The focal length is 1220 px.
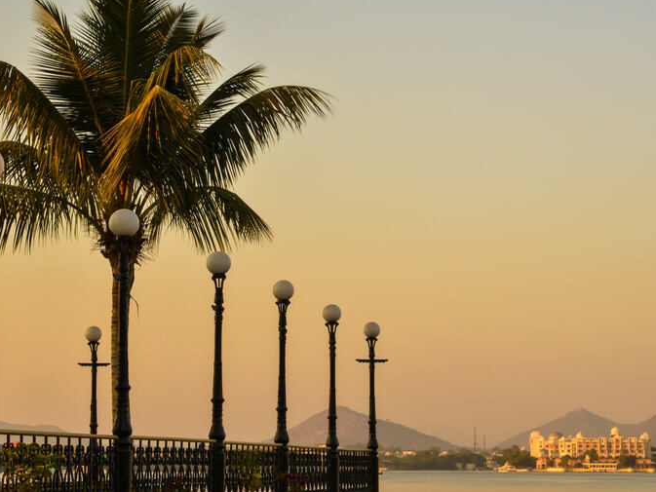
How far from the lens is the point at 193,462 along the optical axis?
19980mm

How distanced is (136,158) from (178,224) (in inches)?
131

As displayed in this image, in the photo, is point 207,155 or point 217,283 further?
point 207,155

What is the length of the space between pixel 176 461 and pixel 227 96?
28.9ft

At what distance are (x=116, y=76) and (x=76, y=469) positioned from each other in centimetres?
1083

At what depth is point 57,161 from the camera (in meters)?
23.8

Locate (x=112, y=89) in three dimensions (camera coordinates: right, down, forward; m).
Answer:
(-4.31, -3.14, 24.58)

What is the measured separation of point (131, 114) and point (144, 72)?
8.47 feet

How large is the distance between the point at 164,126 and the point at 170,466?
259 inches

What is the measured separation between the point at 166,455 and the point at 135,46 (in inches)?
379

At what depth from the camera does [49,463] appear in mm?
14695

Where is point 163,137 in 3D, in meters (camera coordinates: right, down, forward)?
(-3.09, -2.03, 22.97)

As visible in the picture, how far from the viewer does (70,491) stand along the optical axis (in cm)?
1581

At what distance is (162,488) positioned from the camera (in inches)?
766

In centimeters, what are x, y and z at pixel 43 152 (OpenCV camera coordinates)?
(-554, -182, 2395)

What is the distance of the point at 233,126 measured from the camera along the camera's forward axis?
970 inches

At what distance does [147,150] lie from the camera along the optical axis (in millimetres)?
23201

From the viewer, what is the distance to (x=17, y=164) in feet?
82.0

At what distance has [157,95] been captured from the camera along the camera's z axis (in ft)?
72.2

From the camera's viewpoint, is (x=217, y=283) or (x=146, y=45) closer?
(x=217, y=283)
